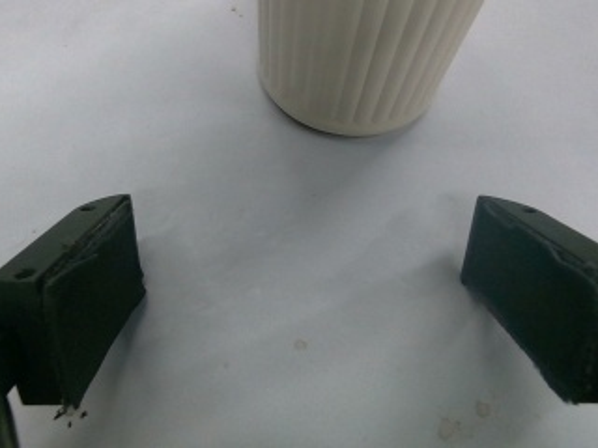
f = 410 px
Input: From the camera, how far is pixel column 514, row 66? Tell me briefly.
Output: Around 137 millimetres.
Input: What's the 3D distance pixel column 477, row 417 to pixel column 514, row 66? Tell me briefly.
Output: approx 110 millimetres
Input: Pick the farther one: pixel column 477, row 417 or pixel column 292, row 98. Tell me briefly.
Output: Pixel column 292, row 98, by depth.
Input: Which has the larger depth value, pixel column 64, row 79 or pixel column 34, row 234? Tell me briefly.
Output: Pixel column 64, row 79 is more distant.
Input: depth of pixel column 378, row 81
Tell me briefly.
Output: About 104 millimetres.
